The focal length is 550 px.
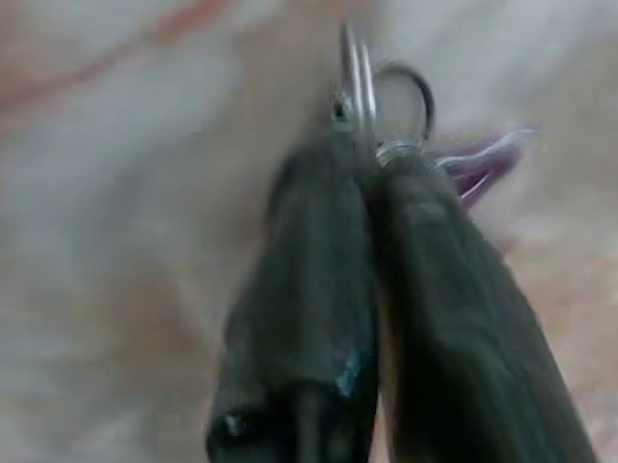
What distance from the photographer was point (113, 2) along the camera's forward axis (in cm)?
8.4

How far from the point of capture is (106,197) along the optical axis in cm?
10.4

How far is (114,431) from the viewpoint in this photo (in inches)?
5.82

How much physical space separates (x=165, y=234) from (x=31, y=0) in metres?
0.05

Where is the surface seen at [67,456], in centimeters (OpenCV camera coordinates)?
(-6.3, 5.8, 14.8)

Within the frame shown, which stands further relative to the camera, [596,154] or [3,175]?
[596,154]

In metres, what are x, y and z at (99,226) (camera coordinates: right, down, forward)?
(-0.041, -0.001, 0.107)

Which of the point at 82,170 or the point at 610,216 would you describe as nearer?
the point at 82,170

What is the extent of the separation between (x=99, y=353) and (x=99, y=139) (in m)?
0.06

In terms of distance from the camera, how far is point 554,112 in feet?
0.40

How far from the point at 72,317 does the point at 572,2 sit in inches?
4.89

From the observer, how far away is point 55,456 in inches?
5.78

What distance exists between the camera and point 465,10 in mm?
101

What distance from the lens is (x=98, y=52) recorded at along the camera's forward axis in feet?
0.29

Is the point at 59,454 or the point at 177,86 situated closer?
the point at 177,86

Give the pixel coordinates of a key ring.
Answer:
[366,95]

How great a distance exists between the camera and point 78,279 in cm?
11.4
